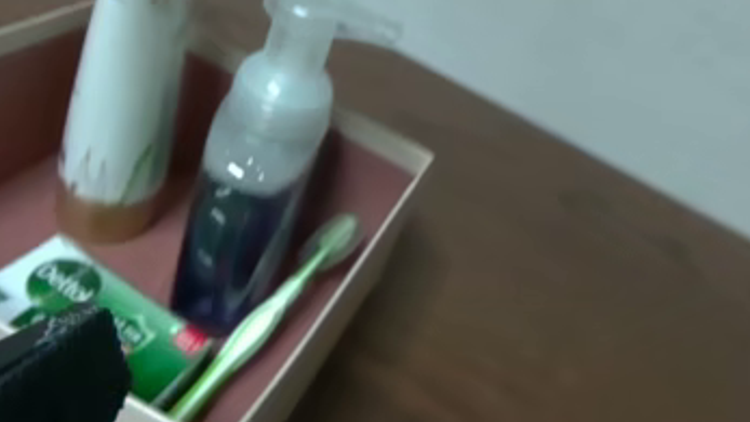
Which way is the green packet from the fingertips, left or right, and how far? Give it in cm. Tell me briefly.
16.1 cm to the left, approximately.

Should the TCP slide left or right to align with the green toothbrush? Tell me briefly.
Left, no doubt.

Quick check: fingertips to the green toothbrush, along the approach axis, how far? Give it in cm. Tell me briefly.
Something like 22.7 cm.

